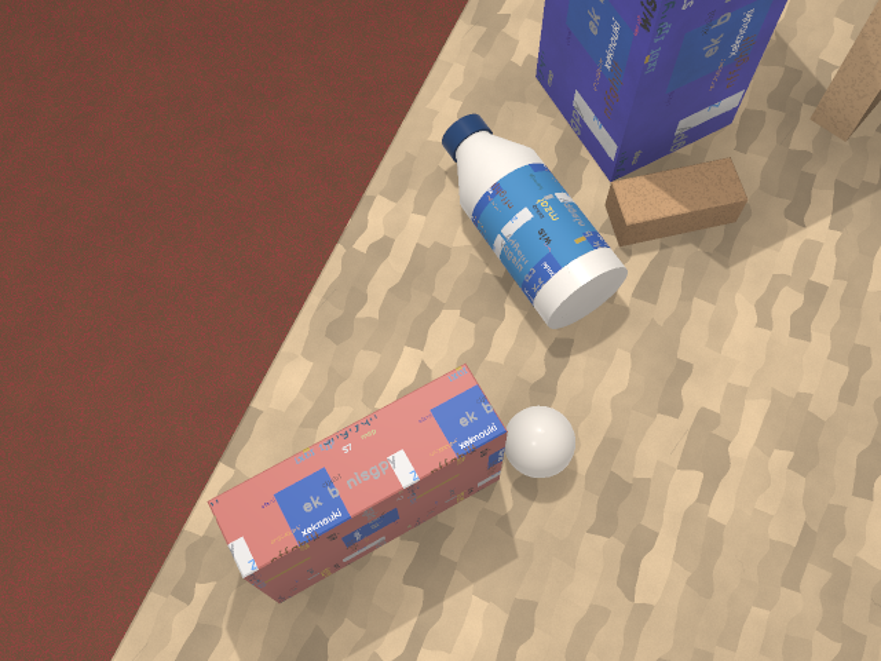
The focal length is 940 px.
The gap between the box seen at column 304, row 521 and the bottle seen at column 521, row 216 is 7 centimetres.
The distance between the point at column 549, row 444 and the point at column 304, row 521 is 14 centimetres.
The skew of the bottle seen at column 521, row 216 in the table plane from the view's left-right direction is 58°.
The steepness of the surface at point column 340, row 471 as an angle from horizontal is 0°.
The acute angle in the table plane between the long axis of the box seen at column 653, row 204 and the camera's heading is 79°.
